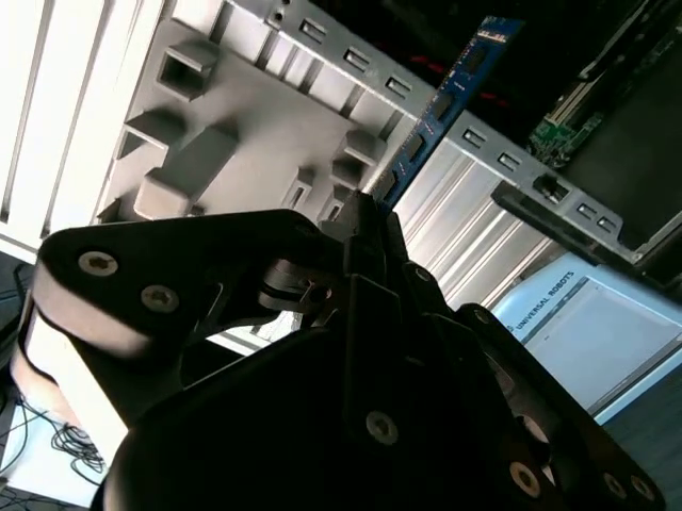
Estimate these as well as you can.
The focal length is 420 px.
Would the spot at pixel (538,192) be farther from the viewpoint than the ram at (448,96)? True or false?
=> True
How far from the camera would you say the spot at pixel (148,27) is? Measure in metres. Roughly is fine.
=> 0.33
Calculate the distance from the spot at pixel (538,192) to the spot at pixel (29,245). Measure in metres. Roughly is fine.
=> 0.48
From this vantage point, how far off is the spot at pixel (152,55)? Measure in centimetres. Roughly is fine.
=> 34
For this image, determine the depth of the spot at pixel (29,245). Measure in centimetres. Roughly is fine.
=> 43
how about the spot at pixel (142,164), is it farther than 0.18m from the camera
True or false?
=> True
